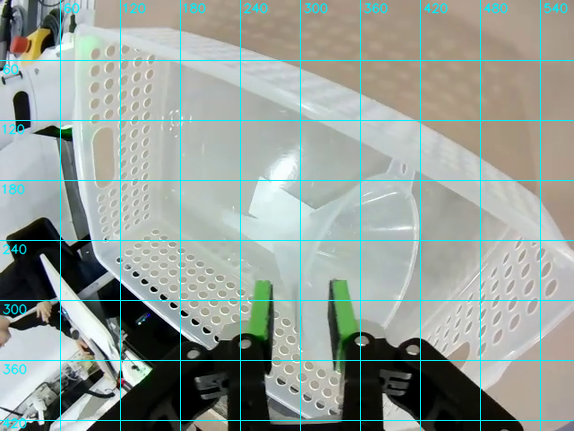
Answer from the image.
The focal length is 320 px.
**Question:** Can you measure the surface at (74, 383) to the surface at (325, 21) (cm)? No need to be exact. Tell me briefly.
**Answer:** Looks like 463 cm.

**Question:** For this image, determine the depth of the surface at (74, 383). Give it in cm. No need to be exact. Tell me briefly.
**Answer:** Depth: 316 cm.

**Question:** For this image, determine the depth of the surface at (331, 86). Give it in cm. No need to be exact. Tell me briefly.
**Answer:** Looks like 15 cm.

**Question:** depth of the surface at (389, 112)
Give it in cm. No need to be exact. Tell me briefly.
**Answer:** 15 cm or so.

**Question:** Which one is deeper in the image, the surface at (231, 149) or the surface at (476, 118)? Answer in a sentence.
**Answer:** The surface at (231, 149) is further away.

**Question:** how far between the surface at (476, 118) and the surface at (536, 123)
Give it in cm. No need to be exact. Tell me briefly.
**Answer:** approx 3 cm

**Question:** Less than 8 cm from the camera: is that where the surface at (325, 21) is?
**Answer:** No

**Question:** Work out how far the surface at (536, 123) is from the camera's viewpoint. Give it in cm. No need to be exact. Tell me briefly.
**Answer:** About 12 cm from the camera.

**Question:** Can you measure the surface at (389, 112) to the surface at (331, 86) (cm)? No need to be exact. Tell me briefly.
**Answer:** Just about 3 cm.

